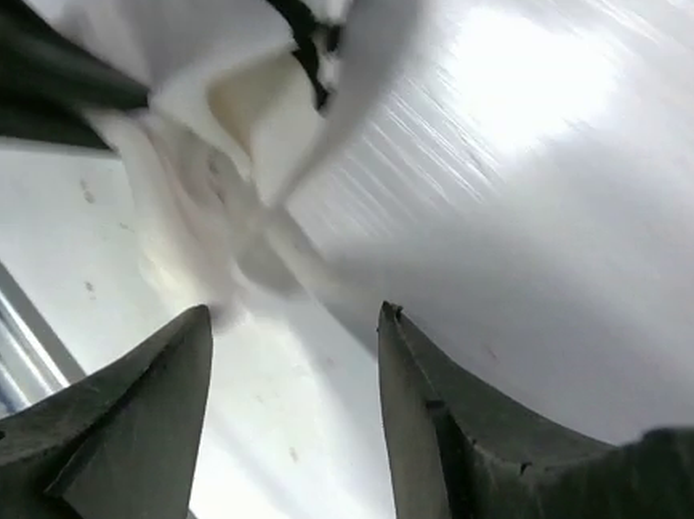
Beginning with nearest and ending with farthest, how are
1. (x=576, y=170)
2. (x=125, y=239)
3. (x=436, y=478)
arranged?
(x=436, y=478)
(x=576, y=170)
(x=125, y=239)

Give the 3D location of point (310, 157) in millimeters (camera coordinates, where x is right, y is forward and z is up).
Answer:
(-9, 154, 25)

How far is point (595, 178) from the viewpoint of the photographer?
11.6cm

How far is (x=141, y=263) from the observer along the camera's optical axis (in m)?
0.212

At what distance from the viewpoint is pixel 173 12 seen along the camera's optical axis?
16.3 cm

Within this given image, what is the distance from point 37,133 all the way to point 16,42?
0.077ft

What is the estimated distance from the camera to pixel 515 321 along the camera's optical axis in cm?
13.6

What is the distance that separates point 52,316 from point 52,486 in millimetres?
225

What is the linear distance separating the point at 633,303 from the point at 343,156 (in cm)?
6.9

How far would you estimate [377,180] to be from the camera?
14.5 centimetres

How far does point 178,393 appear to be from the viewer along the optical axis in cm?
11.5

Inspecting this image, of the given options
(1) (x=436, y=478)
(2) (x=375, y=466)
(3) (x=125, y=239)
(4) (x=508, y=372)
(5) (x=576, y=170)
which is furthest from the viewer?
(3) (x=125, y=239)

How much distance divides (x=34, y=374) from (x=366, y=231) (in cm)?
21.5

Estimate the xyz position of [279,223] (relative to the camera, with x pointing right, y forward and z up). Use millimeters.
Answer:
(-18, 168, 10)

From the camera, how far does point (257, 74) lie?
0.487 ft

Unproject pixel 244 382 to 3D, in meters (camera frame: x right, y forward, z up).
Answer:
(-0.033, 0.199, -0.039)

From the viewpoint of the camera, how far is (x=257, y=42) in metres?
0.145

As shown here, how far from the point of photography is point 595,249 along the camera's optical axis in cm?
12.1

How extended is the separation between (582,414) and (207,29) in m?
0.126

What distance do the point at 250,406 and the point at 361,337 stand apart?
0.188 feet

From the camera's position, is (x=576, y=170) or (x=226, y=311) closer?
(x=576, y=170)

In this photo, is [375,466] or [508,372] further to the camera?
[375,466]

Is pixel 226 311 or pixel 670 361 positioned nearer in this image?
pixel 670 361
